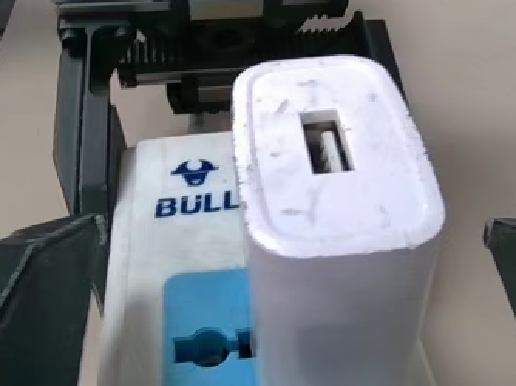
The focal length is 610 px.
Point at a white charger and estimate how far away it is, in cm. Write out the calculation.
Location: (340, 255)
Endpoints: (250, 259), (437, 239)
Size in pixels = sqrt((437 - 250)**2 + (259 - 239)**2) = 188 px
Physical size ~ 2.6 cm
Depth = focal length * physical size / size in pixels = 610 * 2.6 / 188 = 8.4 cm
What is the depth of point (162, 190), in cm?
15.0
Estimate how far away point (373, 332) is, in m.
0.091
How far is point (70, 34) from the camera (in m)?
0.163
